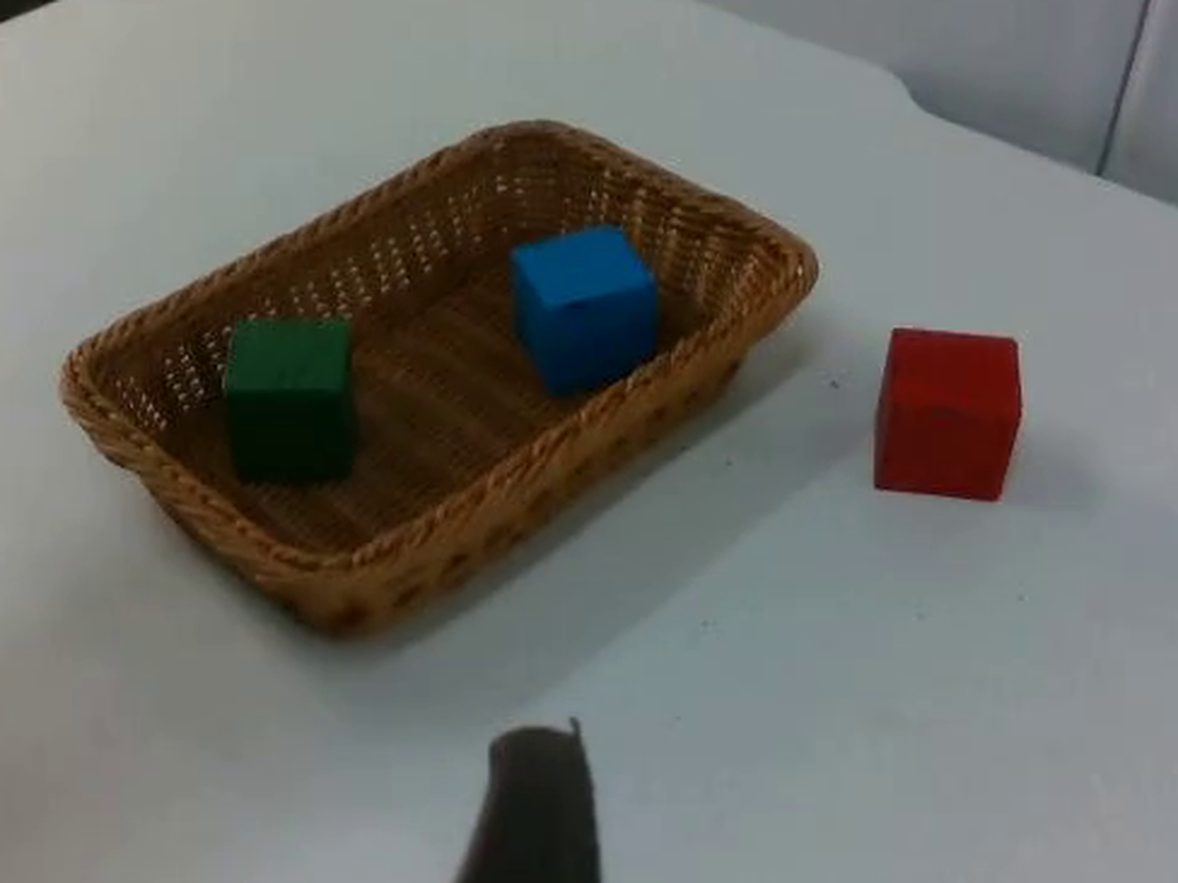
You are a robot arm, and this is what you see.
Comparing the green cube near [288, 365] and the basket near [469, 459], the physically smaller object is the green cube.
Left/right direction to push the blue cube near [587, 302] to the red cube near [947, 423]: right.
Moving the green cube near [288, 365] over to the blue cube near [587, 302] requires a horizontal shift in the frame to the right.
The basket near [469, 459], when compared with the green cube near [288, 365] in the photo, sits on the right.
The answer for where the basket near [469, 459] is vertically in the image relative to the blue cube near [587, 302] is down.
